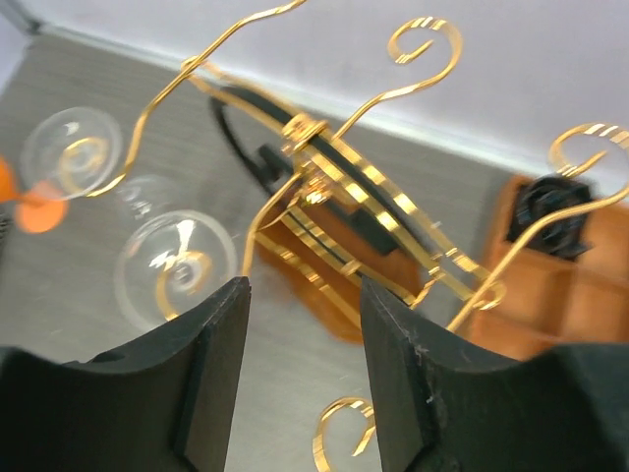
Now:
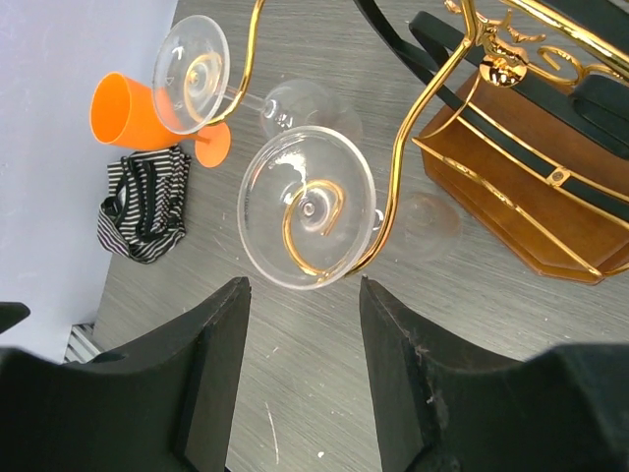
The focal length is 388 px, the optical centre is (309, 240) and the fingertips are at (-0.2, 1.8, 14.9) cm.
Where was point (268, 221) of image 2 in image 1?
[144, 281]
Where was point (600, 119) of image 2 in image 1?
[369, 232]
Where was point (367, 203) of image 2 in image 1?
[225, 271]
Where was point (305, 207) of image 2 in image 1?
[178, 272]
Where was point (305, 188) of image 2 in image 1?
[180, 257]
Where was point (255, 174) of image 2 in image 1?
[137, 242]
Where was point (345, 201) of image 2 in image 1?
[210, 269]
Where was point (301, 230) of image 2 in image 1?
[173, 289]
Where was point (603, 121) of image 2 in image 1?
[370, 233]
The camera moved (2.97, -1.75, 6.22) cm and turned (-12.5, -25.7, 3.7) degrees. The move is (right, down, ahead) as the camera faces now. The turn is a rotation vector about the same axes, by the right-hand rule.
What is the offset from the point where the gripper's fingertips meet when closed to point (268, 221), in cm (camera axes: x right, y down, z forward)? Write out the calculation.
In image 1: (144, 281)
Lens distortion: small
Corrected for the turn = (144, 281) rotated by (12.5, 25.7, -3.7) degrees = (328, 199)
Shift in x = 328 − 268 = 60 px
Pixels from centre = 328 − 309 = 19 px
Depth = (focal length × move right − pixels from centre × move ahead) / shift = (388 × 2.97 − 19 × 6.22) / 60 = (1152.36 − 118.18) / 60 = 1034.18 / 60 = 17.2 cm
Right of the camera = (x − centre x) × depth / focal length = (268 − 309) × 17.2 / 388 = -1.8 cm
Down from the camera = (y − centre y) × depth / focal length = (221 − 240) × 17.2 / 388 = -0.8 cm
From the fingertips = (right, down, depth) − fingertips = (-1.8, -0.8, 17.2) − (-0.2, 1.8, 14.9) = (-1.6, -2.6, 2.3) cm
If I closed now, would that point be between the fingertips? no
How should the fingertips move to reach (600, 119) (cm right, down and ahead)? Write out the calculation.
In image 1: (369, 232)
Lens distortion: small, but there's too little parallax to triangulate reliably
Estimated depth ≈ 14.8 cm
Right of the camera ≈ 11.3 cm
Down from the camera ≈ -4.7 cm
From the fingertips = (right, down, depth) − fingertips = (11.3, -4.7, 14.8) − (-0.2, 1.8, 14.9) = (11.5, -6.5, -0.1) cm
If I closed now, would that point be between the fingertips? no
